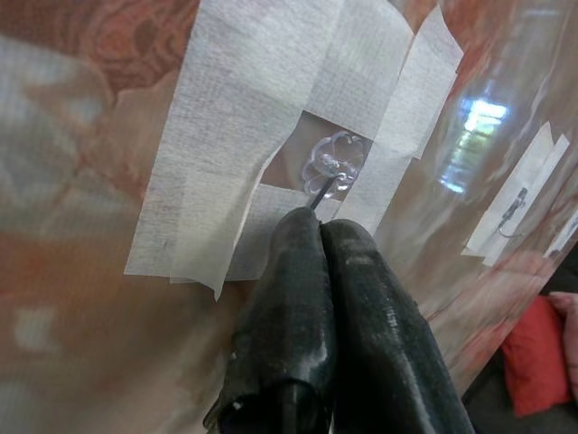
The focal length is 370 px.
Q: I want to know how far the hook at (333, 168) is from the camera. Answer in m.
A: Approximately 0.117m.
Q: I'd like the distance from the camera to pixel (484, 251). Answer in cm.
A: Approximately 27.1cm.
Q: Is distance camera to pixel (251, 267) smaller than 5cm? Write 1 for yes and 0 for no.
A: 0
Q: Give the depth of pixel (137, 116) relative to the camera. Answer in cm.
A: Approximately 7.5cm.
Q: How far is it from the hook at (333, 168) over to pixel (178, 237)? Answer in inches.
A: Approximately 2.1in.
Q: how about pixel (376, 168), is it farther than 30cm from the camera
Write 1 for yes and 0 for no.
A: 0
